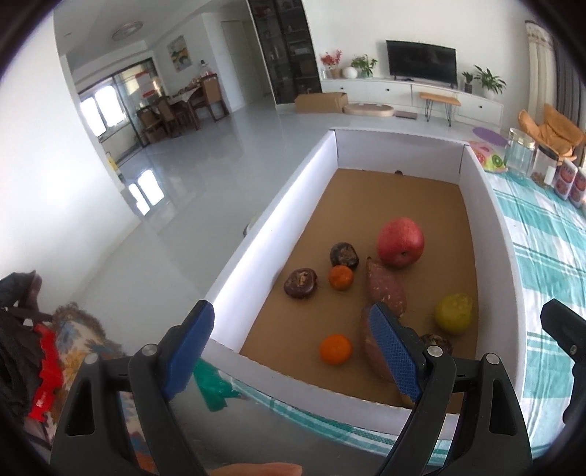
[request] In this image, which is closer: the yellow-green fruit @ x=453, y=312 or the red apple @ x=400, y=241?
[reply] the yellow-green fruit
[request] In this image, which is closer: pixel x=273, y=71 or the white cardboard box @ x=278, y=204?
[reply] the white cardboard box @ x=278, y=204
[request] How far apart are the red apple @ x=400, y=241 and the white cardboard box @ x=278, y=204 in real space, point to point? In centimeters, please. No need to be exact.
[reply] approximately 16 centimeters
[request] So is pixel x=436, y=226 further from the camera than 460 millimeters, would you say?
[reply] no
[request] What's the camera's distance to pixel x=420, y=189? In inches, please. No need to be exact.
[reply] approximately 16 inches
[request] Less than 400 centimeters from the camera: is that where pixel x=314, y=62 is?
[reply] yes
